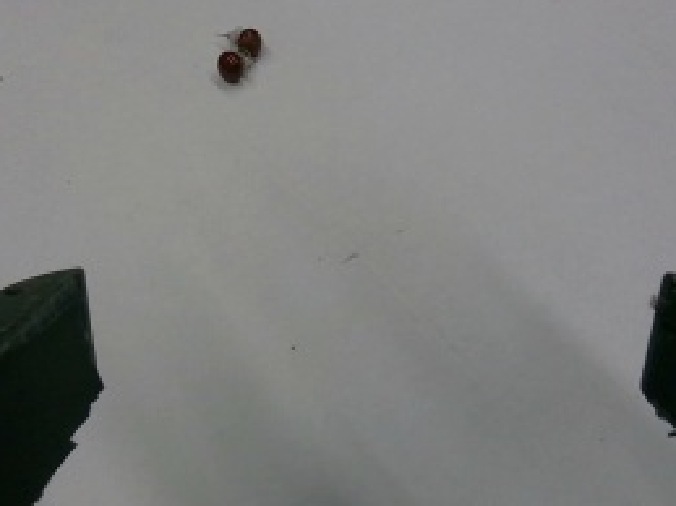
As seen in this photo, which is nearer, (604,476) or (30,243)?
(604,476)

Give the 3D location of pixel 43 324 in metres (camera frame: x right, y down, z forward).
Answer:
(-0.039, 0.010, 0.074)

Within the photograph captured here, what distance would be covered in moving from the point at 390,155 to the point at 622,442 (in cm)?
11.8

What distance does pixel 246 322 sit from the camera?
0.17 m

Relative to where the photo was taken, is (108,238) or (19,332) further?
(108,238)

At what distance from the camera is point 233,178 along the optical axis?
0.663ft

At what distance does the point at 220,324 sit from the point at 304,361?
0.03 m

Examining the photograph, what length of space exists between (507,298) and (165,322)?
0.11m

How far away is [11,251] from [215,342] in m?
0.08

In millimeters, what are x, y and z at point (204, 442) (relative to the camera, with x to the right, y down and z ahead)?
(-37, 53, 157)

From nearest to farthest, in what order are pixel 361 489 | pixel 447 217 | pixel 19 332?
pixel 19 332, pixel 361 489, pixel 447 217

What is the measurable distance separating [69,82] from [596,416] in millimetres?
224

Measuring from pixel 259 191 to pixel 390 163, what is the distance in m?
0.05

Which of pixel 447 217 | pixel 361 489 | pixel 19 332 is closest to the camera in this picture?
pixel 19 332

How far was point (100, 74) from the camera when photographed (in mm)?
227

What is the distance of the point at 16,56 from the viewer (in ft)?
0.76

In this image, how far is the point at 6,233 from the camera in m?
0.19

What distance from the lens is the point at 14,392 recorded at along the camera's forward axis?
0.07m

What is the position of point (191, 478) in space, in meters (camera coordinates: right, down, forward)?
(-0.040, 0.061, 0.152)

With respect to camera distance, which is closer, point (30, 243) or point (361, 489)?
point (361, 489)

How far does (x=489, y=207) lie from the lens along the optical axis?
7.82 inches

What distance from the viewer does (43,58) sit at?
0.756 feet

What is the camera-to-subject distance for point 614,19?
0.824 ft
